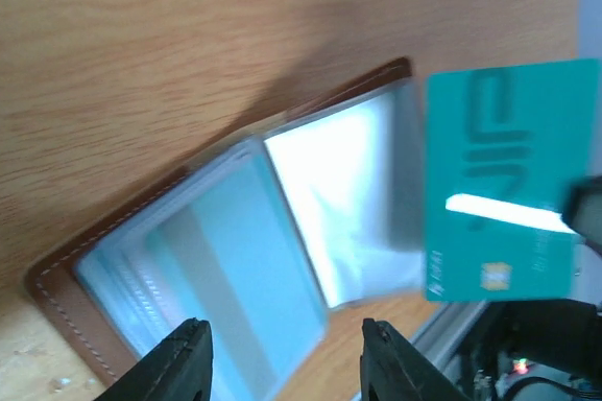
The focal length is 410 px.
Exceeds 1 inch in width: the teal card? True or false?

True

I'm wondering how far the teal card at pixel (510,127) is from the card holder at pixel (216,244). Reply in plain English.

Close to 4.1 inches.

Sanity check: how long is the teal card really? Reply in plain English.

Probably 3.3 inches.

